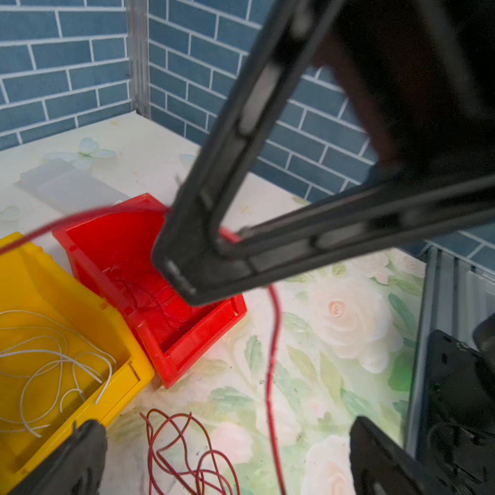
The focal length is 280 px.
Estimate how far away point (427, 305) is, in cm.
41.9
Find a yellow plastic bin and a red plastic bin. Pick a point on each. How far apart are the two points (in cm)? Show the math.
Yellow plastic bin: pixel (21, 281), depth ≈ 28.2 cm
Red plastic bin: pixel (107, 244), depth ≈ 32.5 cm
Difference in the image plane ≈ 7.7 cm
Depth difference = 32.5 - 28.2 = 4.3 cm
Straight-line distance = √(difference in the image plane² + depth difference²) = √(7.7² + 4.3²) = 8.8 cm
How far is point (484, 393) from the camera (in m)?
0.262
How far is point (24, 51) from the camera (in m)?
0.458
